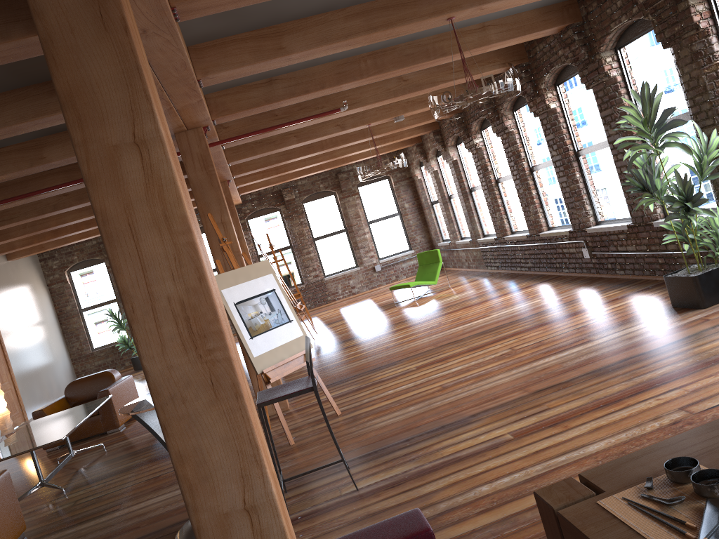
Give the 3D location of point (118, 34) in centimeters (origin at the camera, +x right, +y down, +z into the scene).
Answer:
(-81, -69, 209)

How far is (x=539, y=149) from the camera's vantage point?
9540 millimetres

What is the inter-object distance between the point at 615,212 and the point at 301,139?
4607 millimetres

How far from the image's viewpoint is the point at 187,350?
2.09m

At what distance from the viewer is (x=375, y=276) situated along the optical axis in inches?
632

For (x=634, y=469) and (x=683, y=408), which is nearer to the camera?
(x=634, y=469)

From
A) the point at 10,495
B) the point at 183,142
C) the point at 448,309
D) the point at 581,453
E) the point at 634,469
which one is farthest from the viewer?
the point at 448,309

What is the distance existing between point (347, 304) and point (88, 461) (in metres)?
8.30

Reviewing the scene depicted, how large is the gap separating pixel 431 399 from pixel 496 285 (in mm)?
5572

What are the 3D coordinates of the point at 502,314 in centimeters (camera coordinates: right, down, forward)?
(185, 95, 804)

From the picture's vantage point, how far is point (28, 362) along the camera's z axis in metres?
12.4

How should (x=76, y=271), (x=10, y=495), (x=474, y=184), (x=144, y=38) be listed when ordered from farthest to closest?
1. (x=76, y=271)
2. (x=474, y=184)
3. (x=10, y=495)
4. (x=144, y=38)

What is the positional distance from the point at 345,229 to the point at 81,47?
1405 centimetres

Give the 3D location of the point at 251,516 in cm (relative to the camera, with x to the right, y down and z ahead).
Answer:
(-37, 93, 210)

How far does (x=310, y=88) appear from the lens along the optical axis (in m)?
6.62

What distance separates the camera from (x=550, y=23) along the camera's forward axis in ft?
23.2

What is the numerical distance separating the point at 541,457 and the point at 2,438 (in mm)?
9962

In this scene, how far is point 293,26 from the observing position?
5137mm

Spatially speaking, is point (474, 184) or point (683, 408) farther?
point (474, 184)

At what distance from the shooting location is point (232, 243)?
644 cm

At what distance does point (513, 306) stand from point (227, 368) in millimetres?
6715

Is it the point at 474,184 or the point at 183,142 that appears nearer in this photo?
the point at 183,142

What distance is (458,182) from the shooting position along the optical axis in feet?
42.5
